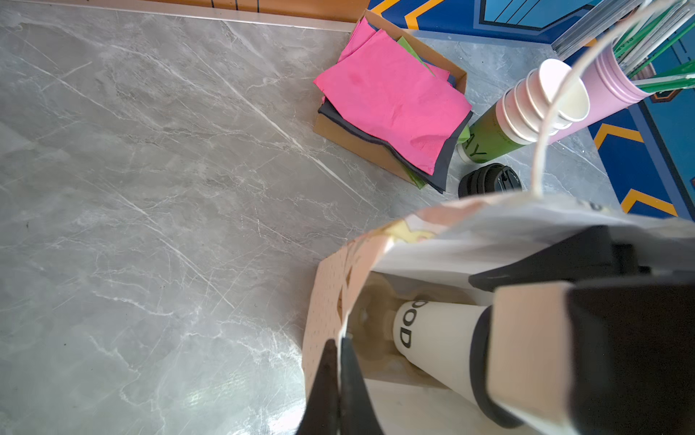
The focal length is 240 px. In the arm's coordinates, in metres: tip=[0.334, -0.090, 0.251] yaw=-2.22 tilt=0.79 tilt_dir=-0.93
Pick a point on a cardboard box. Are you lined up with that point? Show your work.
Cardboard box: at (370, 151)
Going straight down, the gripper lands at: (287, 309)
Gap right in the image: about 0.113 m
Gap up in the image: about 0.213 m
Image right, in the arm's axes = (cos(yaw), sin(yaw)) = (cos(-2.22), sin(-2.22)) = (-0.605, -0.797)
Image up, in the arm's axes = (-sin(yaw), cos(yaw)) = (0.797, -0.605)
Move = gap right * image right + gap up * image up = 0.113 * (-0.605, -0.797) + 0.213 * (0.797, -0.605) = (0.101, -0.219) m
New position = tip + move = (0.334, -0.090) + (0.101, -0.219) = (0.435, -0.309) m
Length of the move = sqrt(0.101^2 + (-0.219)^2) = 0.241 m
Lined up (within 0.02 m)? 0.241 >= 0.02, so no
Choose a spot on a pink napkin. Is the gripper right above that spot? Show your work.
Pink napkin: at (387, 95)
Going straight down, the gripper lands at: (287, 309)
Gap right in the image: about 0.138 m
Gap up in the image: about 0.297 m
Image right, in the arm's axes = (cos(yaw), sin(yaw)) = (cos(-2.22), sin(-2.22)) = (-0.605, -0.797)
Image up, in the arm's axes = (-sin(yaw), cos(yaw)) = (0.797, -0.605)
Move = gap right * image right + gap up * image up = 0.138 * (-0.605, -0.797) + 0.297 * (0.797, -0.605) = (0.153, -0.290) m
New position = tip + move = (0.334, -0.090) + (0.153, -0.290) = (0.487, -0.380) m
Length of the move = sqrt(0.153^2 + (-0.290)^2) = 0.328 m
Lined up (within 0.02 m)? 0.328 >= 0.02, so no
